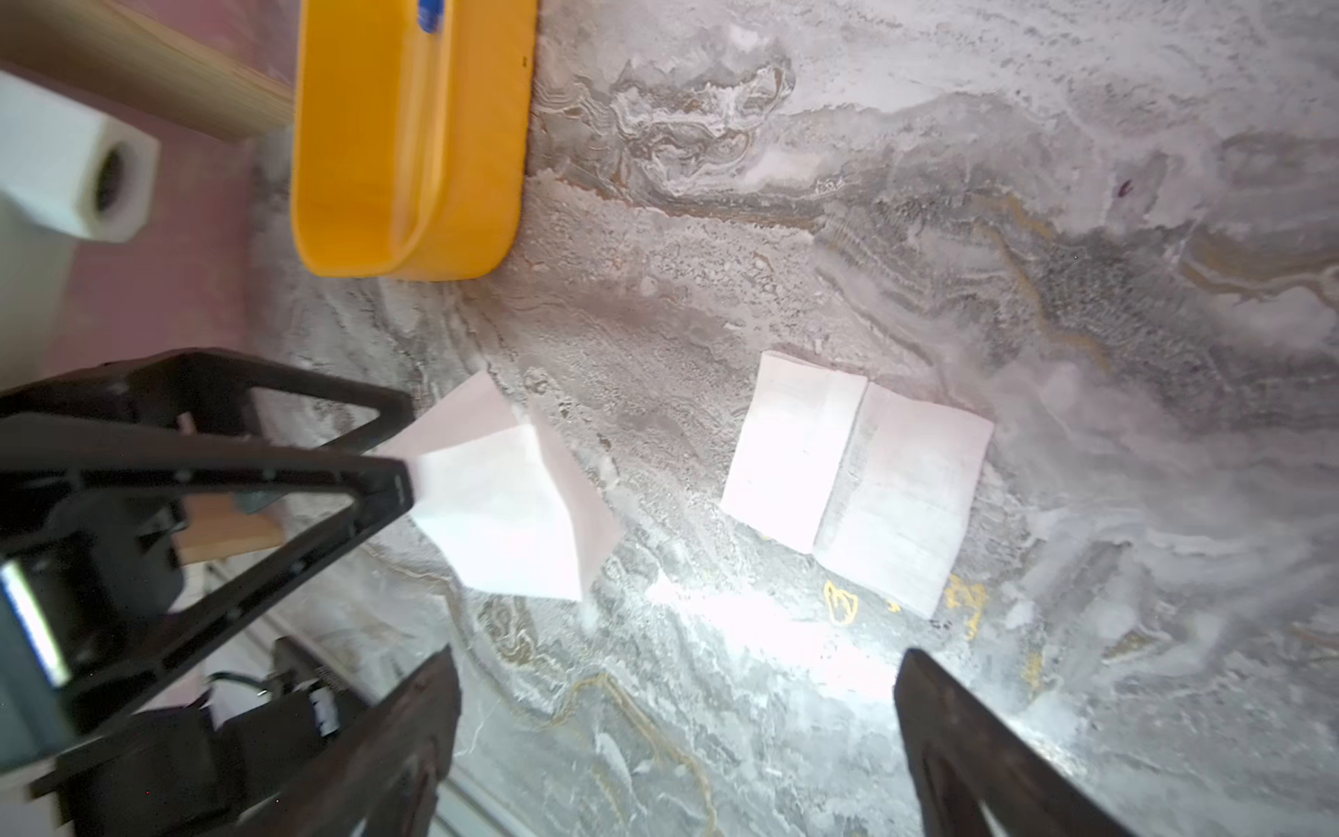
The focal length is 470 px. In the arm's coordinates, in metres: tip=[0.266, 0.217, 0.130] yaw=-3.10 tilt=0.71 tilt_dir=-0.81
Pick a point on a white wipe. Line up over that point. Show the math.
White wipe: pixel (806, 399)
Going straight down, the gripper lands at: (815, 551)
Error right in the picture ≈ -0.003 m
Error up in the picture ≈ 0.060 m
Picture right, in the arm's axes = (cos(yaw), sin(yaw)) = (cos(-3.10), sin(-3.10)) = (-0.999, -0.042)
Picture up, in the arm's axes = (-sin(yaw), cos(yaw)) = (0.042, -0.999)
Move = error right × picture right + error up × picture up = -0.003 × (-0.999, -0.042) + 0.060 × (0.042, -0.999) = (0.006, -0.060) m
New position = tip + move = (0.266, 0.217) + (0.006, -0.060) = (0.272, 0.157) m
Distance to move = √(0.006² + (-0.060)²) = 0.060 m
Lined up before moving (within 0.02 m)? 0.060 ≥ 0.02, so no
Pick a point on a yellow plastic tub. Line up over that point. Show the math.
Yellow plastic tub: pixel (411, 100)
Going straight down, the gripper lands at: (815, 551)
Error right in the picture ≈ -0.291 m
Error up in the picture ≈ 0.279 m
Picture right, in the arm's axes = (cos(yaw), sin(yaw)) = (cos(-3.10), sin(-3.10)) = (-0.999, -0.042)
Picture up, in the arm's axes = (-sin(yaw), cos(yaw)) = (0.042, -0.999)
Move = error right × picture right + error up × picture up = -0.291 × (-0.999, -0.042) + 0.279 × (0.042, -0.999) = (0.302, -0.266) m
New position = tip + move = (0.266, 0.217) + (0.302, -0.266) = (0.568, -0.049) m
Distance to move = √(0.302² + (-0.266)²) = 0.402 m
Lined up before moving (within 0.02 m)? 0.402 ≥ 0.02, so no
